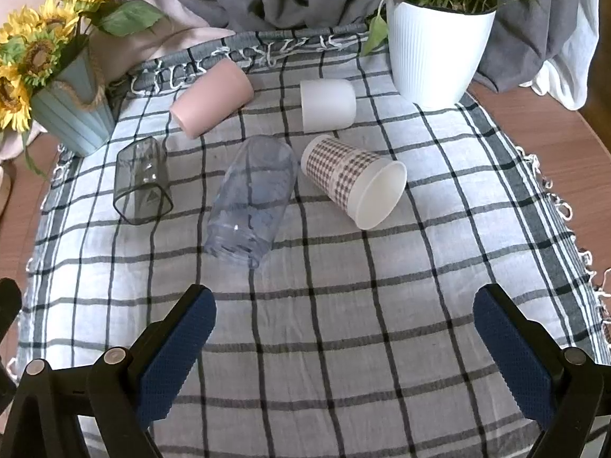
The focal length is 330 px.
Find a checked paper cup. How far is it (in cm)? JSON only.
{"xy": [355, 181], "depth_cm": 29.0}
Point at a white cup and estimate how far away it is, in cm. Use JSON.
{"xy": [328, 105], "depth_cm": 37.1}
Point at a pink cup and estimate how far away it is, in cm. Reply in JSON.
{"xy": [212, 97], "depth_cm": 39.2}
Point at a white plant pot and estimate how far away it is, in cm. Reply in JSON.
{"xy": [437, 59], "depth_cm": 36.1}
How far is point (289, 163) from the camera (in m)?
0.320
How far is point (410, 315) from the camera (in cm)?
27.6
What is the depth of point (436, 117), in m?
0.422
